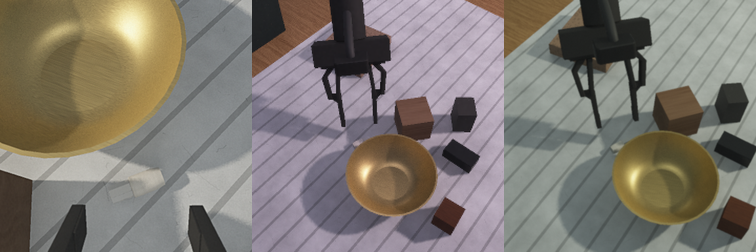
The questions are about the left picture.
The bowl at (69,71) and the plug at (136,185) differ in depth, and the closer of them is the plug.
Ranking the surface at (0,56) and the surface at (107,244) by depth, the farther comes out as the surface at (0,56).
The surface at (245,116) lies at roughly 0.194 m from the camera.
